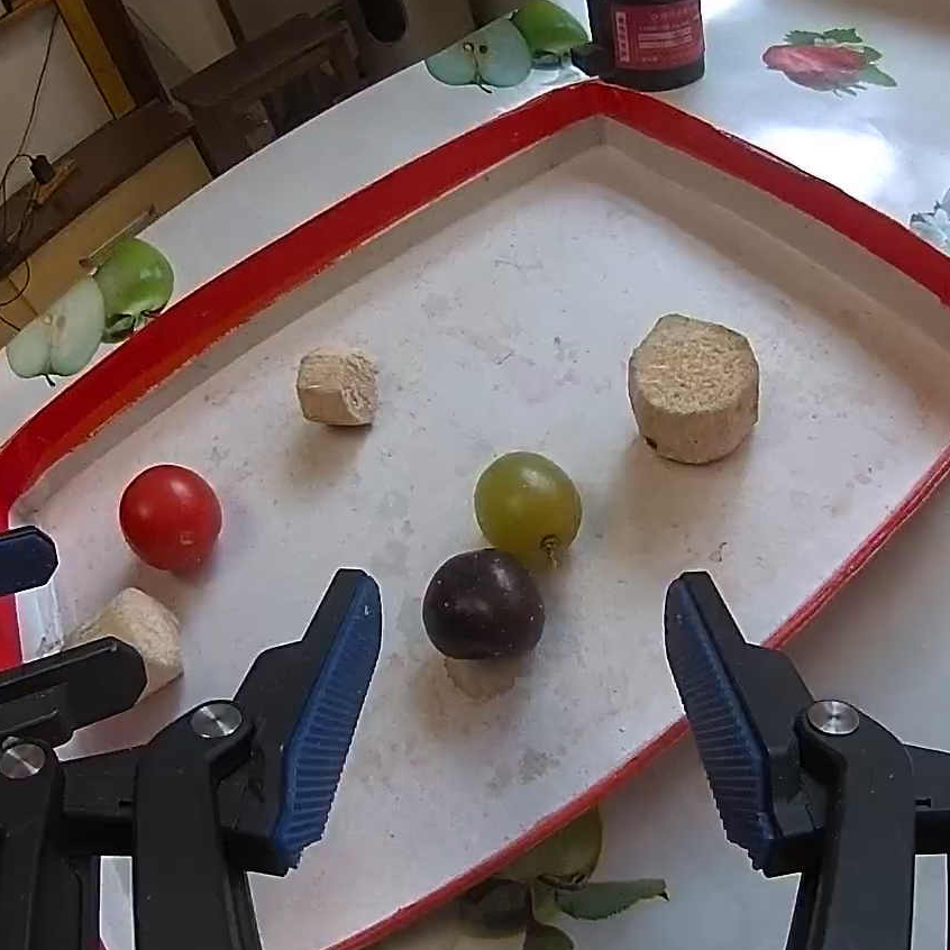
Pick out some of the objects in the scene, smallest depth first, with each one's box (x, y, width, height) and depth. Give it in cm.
dark purple grape: [422, 548, 123, 111]; 14.6 cm
green grape: [474, 451, 108, 114]; 16.1 cm
beige cork piece: [628, 314, 131, 150]; 16.5 cm
red cherry tomato: [119, 464, 103, 108]; 17.6 cm
beige cork piece: [296, 349, 82, 78]; 19.7 cm

